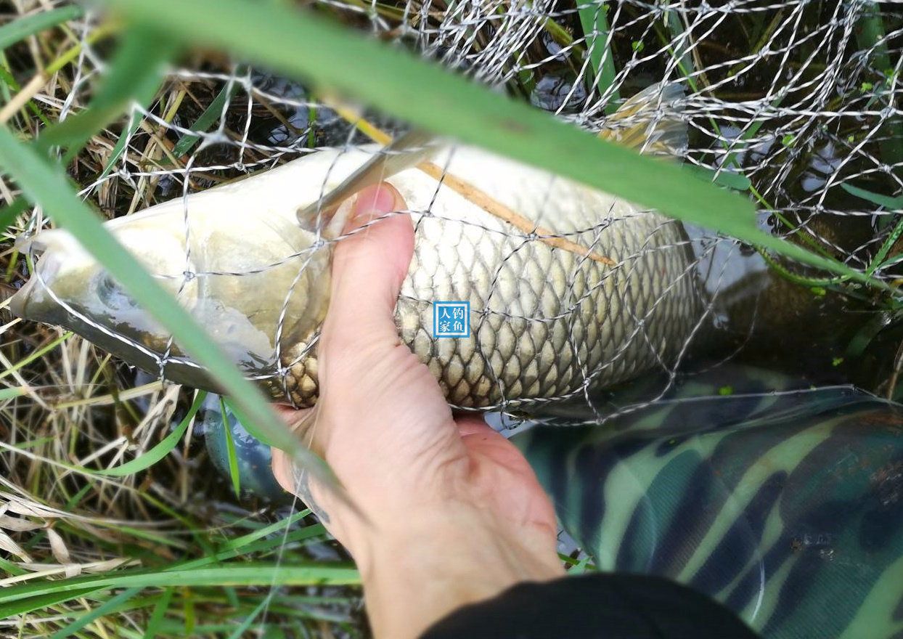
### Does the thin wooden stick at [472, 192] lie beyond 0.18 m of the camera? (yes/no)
Yes.

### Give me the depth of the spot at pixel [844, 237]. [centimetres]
41.0 cm.

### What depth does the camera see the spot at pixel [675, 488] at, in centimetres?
37.8 cm.

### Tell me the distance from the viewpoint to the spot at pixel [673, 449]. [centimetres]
39.0 cm.

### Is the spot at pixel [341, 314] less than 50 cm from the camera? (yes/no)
Yes.

